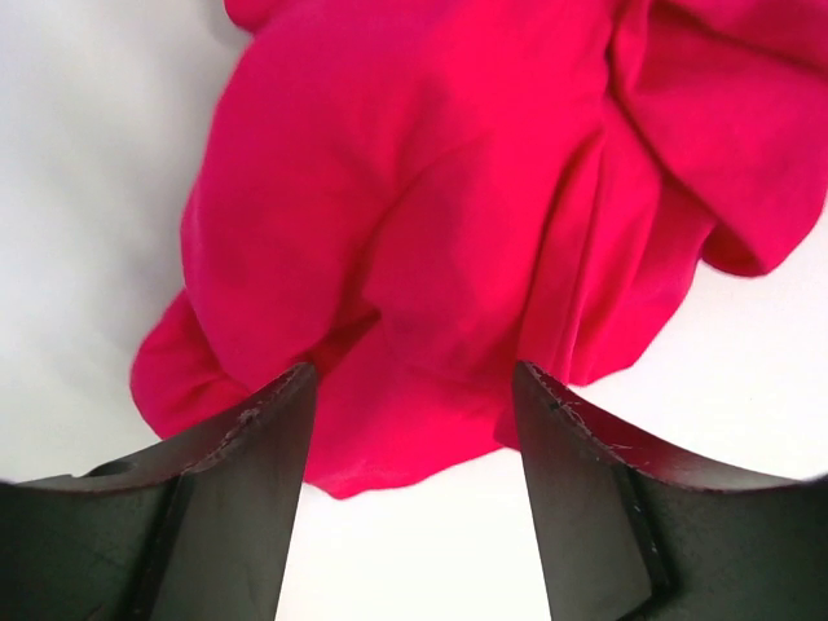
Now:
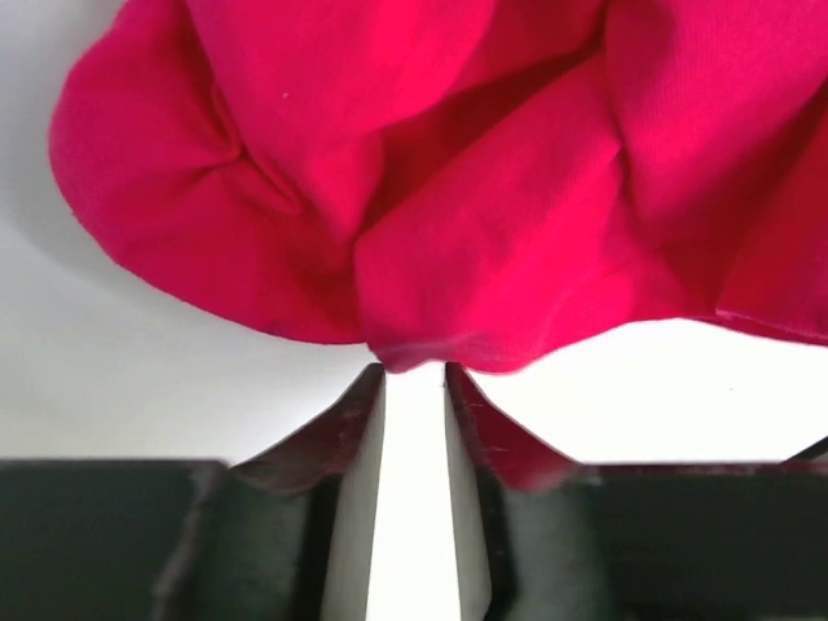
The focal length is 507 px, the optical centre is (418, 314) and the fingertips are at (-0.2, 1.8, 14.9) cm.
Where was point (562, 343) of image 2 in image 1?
[443, 466]
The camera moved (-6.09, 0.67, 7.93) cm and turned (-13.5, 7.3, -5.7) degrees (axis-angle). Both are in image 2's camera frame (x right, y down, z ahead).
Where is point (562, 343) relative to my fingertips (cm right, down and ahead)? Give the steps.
Same point in image 1: (443, 466)
Lens distortion: small
With the camera's turn undone = (443, 466) rotated by (13.5, -7.3, 5.7) degrees = (370, 341)
Disparity in x = 370 - 562 = -192 px
Pixels from centre = 370 - 418 = -48 px
Depth = (focal length · move right - pixels from centre · move ahead) / disparity = (507 · (-6.09) - (-48) · 7.93) / (-192) = (-3087.63 - (-380.64)) / (-192) = -2706.99 / (-192) = 14.1 cm
Right of the camera = (x - centre x) · depth / focal length = (562 - 418) · 14.1 / 507 = 4.0 cm
Down from the camera = (y - centre y) · depth / focal length = (343 - 314) · 14.1 / 507 = 0.8 cm
From the fingertips = (right, down, depth) - fingertips = (4.0, 0.8, 14.1) - (-0.2, 1.8, 14.9) = (4.2, -1.0, -0.8) cm
Is that point where the fingertips would close? maybe
